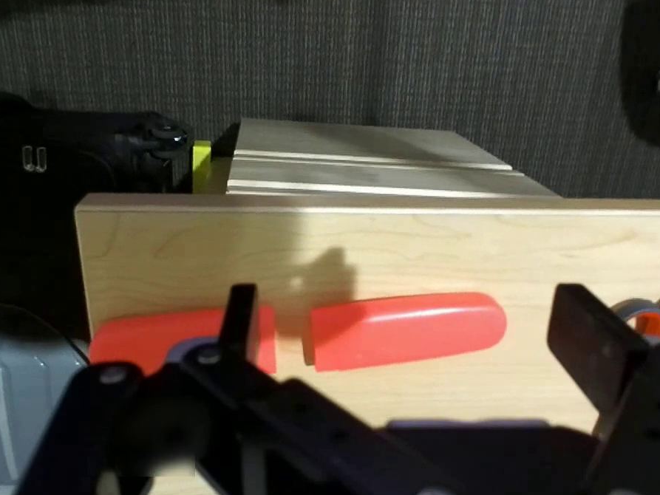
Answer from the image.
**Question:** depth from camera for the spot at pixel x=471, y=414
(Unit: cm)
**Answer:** Its depth is about 37.2cm.

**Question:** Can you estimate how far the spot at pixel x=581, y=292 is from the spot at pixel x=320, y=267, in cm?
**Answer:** Roughly 18.2cm.

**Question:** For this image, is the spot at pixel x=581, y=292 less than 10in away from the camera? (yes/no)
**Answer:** yes

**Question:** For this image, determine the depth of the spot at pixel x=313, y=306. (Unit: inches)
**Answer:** Looks like 12.8in.

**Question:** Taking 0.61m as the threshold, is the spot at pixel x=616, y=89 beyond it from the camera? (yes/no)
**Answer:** yes

